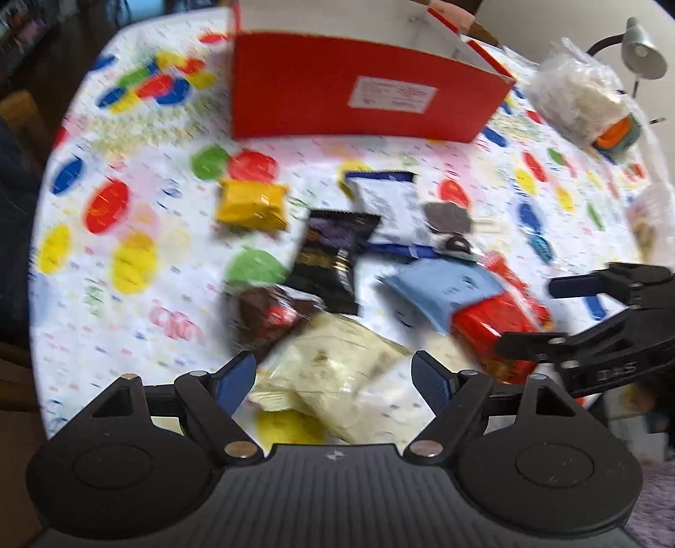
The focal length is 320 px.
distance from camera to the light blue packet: 20.3 cm.
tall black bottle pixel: Not found.
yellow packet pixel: column 252, row 205
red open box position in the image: column 359, row 84
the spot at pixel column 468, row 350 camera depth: 22.1 cm.
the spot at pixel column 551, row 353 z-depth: 14.9 cm.
